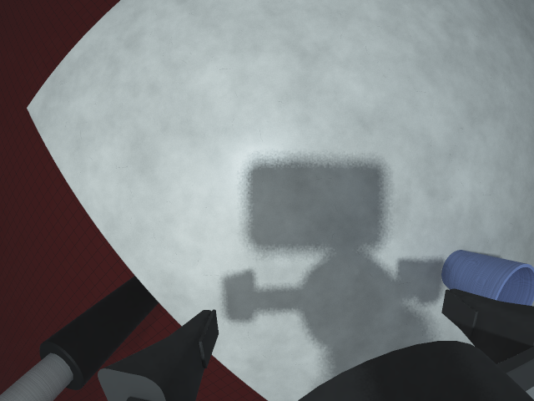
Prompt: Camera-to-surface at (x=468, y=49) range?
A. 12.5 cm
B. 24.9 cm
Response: B

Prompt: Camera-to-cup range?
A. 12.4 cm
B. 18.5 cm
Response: B

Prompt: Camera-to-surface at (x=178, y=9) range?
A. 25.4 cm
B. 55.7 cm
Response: A

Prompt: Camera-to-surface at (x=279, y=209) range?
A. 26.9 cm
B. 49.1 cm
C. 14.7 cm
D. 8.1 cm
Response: A

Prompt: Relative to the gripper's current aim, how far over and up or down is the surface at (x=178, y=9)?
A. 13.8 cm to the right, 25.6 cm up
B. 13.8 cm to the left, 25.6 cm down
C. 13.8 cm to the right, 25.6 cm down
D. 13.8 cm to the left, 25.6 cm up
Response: D

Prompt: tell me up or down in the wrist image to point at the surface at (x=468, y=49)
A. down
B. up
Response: B

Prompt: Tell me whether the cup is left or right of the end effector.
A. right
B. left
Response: A

